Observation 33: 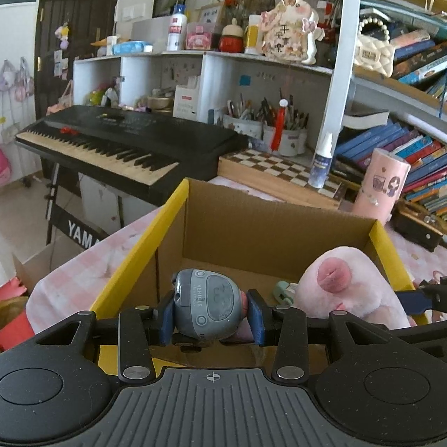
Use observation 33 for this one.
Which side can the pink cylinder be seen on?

right

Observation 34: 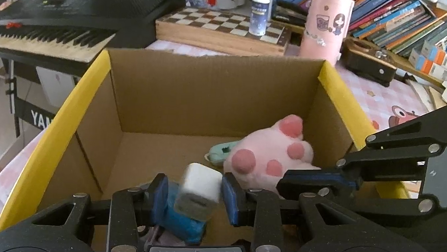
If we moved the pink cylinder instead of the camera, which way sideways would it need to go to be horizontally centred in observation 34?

left

